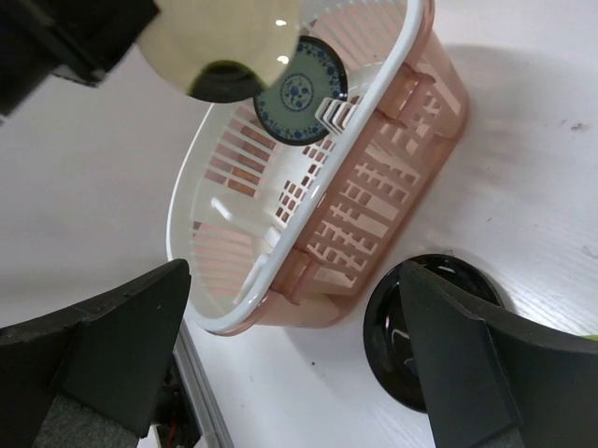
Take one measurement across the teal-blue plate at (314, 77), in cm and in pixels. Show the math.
Real size: about 14.7 cm
Opposite edges: (273, 137), (337, 55)
Apparent size = sqrt((337 - 273)^2 + (137 - 55)^2) = 104 px
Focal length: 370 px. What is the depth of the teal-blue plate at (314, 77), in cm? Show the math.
Distance from the camera = focal length * real size / apparent size = 370 * 14.7 / 104 = 52.3 cm
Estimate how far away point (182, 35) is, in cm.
33.6
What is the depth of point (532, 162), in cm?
35.1
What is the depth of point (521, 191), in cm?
34.8
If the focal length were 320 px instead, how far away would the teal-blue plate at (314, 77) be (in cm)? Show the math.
Distance from the camera = focal length * real size / apparent size = 320 * 14.7 / 104 = 45.2 cm
